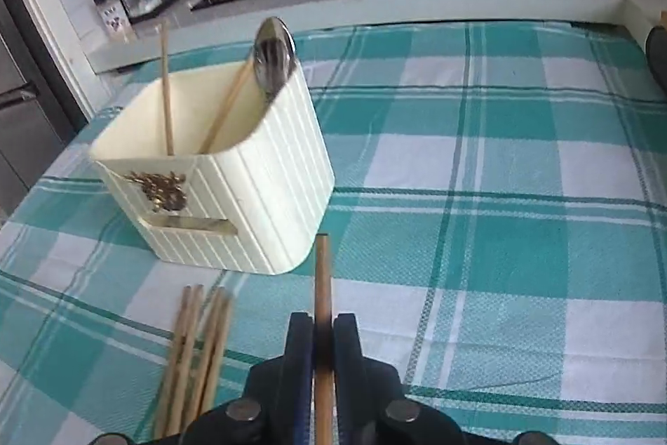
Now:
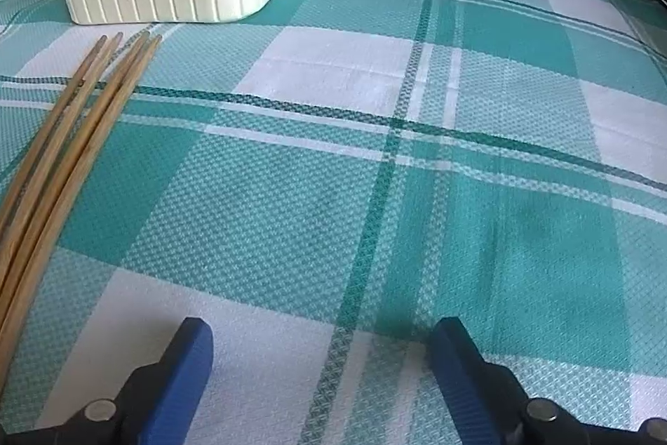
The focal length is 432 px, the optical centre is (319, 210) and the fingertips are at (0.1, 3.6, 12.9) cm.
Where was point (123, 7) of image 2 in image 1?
[196, 256]
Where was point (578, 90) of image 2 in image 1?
[563, 314]
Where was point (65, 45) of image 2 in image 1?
[157, 287]
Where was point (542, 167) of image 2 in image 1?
[505, 416]
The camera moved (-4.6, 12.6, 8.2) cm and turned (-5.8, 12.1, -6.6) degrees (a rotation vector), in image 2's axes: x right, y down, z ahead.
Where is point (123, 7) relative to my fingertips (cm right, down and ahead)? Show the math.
Match in image 1: (196, 256)
Lens distortion: too large to triangulate
Depth ~ 24.5 cm
Right of the camera ~ -13.1 cm
Down from the camera ~ -13.6 cm
Offset = (right, down, depth) - fingertips = (-13.1, -13.6, 24.5) - (0.1, 3.6, 12.9) = (-13.2, -17.2, 11.6) cm
Between the fingers? no
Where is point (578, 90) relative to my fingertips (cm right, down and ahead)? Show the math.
Match in image 1: (563, 314)
Lens distortion: too large to triangulate
Depth ~ 20.3 cm
Right of the camera ~ 14.5 cm
Down from the camera ~ -6.7 cm
Offset = (right, down, depth) - fingertips = (14.5, -6.7, 20.3) - (0.1, 3.6, 12.9) = (14.4, -10.3, 7.4) cm
Between the fingers? no
